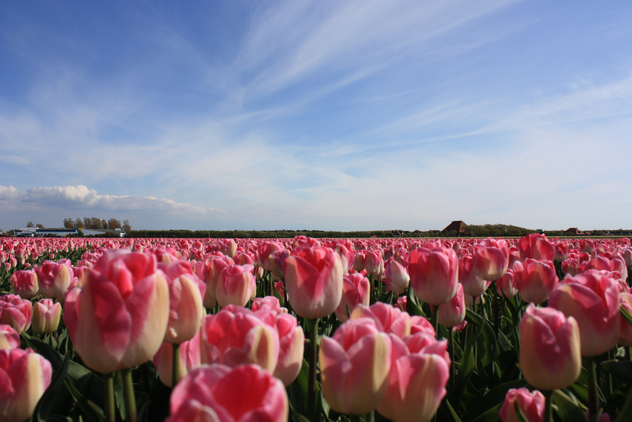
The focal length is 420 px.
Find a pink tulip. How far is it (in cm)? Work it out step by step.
Position in the image: (118, 311)
Opposite edges: (96, 371), (141, 253)
Apparent span = sqrt((141 - 96)^2 + (371 - 253)^2) = 126 px
Real span ≈ 7.7 cm
Distance = focal length * real span / apparent span = 420 * 7.7 / 126 = 25.7 cm
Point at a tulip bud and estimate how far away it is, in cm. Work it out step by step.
Position in the image: (355, 366)
Opposite edges: (347, 413), (361, 318)
Apparent span = sqrt((361 - 347)^2 + (413 - 318)^2) = 96 px
Real span ≈ 5.9 cm
Distance = focal length * real span / apparent span = 420 * 5.9 / 96 = 25.8 cm
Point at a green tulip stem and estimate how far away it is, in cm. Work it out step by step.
Position in the image: (452, 363)
Opposite edges: (450, 327), (453, 402)
Apparent span = sqrt((453 - 450)^2 + (402 - 327)^2) = 75 px
Real span ≈ 8.9 cm
Distance = focal length * real span / apparent span = 420 * 8.9 / 75 = 49.8 cm
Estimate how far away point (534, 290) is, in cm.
55.2
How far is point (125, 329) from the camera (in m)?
0.253
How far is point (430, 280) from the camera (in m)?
0.452
